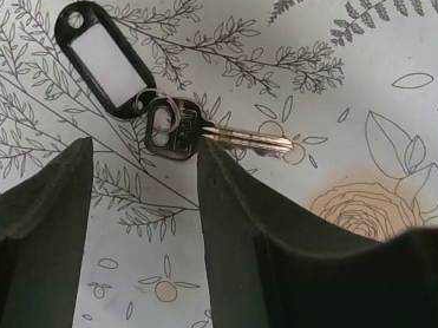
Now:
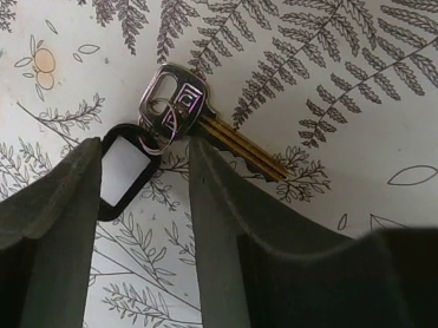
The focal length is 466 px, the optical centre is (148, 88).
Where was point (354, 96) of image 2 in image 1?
[388, 6]
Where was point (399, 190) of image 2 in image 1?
[399, 92]
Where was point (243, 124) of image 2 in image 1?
[282, 14]
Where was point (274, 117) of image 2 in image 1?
[313, 12]
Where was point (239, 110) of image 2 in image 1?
[282, 0]
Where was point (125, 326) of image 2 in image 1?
hidden
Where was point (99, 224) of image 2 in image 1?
[88, 96]
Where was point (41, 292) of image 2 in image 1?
on the gripper
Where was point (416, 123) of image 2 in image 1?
[429, 37]
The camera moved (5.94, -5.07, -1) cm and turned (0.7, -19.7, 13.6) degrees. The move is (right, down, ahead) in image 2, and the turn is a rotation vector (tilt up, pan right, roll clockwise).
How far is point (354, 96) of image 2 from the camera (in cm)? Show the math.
In image 1: (388, 6)
Lens distortion: small
Without the rotation = (388, 6) rotated by (-0.7, 19.7, -13.6) degrees = (606, -103)
Disparity in x = 606 - 354 = 252 px
Pixels from centre = 606 - 148 = 458 px
Depth = (focal length * move right - pixels from centre * move ahead) / disparity = (466 * 5.94 - 458 * (-1)) / 252 = (2768.04 - (-458)) / 252 = 3226.04 / 252 = 12.8 cm
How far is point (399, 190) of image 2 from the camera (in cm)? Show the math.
In image 1: (399, 92)
Lens distortion: small
Without the rotation = (399, 92) rotated by (-0.7, 19.7, -13.6) degrees = (655, -1)
Disparity in x = 655 - 399 = 256 px
Pixels from centre = 655 - 148 = 507 px
Depth = (focal length * move right - pixels from centre * move ahead) / disparity = (466 * 5.94 - 507 * (-1)) / 256 = (2768.04 - (-507)) / 256 = 3275.04 / 256 = 12.8 cm
